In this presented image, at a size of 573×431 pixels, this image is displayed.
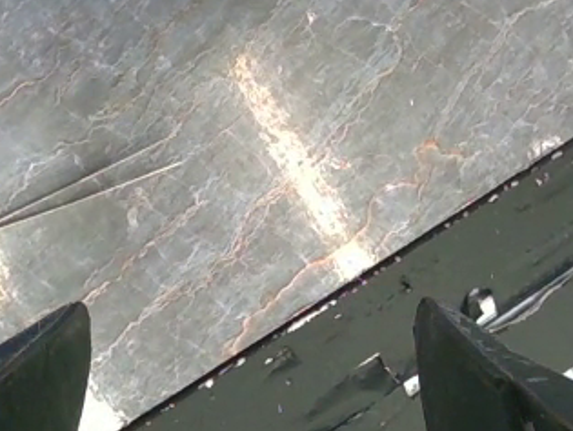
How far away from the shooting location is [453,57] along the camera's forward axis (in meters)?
0.37

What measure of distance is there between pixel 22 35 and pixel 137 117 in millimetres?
60

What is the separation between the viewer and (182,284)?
0.34 meters

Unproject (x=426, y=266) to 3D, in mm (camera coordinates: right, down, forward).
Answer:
(73, 27, 375)

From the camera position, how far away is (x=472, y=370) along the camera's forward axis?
4.32 inches

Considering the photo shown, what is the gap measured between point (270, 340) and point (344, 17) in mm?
163

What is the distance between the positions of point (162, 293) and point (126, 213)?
4.2 centimetres

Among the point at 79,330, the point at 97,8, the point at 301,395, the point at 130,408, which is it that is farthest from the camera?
the point at 301,395

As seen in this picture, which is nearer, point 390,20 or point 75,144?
point 75,144

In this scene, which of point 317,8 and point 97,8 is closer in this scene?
point 97,8

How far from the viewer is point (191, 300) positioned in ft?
1.12

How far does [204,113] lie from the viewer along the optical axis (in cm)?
33.3

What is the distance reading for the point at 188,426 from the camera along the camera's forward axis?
1.142ft

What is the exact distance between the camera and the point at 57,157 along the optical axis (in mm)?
316

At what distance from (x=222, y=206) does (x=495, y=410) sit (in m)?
0.25

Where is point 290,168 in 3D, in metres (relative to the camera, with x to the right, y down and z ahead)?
(0.001, -0.023, 0.348)

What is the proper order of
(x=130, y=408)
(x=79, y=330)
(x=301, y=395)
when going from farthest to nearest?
(x=301, y=395) → (x=130, y=408) → (x=79, y=330)

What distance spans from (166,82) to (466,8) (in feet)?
0.52

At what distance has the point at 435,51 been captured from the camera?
1.190 ft

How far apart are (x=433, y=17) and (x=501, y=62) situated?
1.76 inches

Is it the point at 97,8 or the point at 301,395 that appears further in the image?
the point at 301,395

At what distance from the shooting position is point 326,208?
0.36 meters

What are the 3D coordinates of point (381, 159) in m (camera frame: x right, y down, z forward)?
(0.047, -0.028, 0.361)
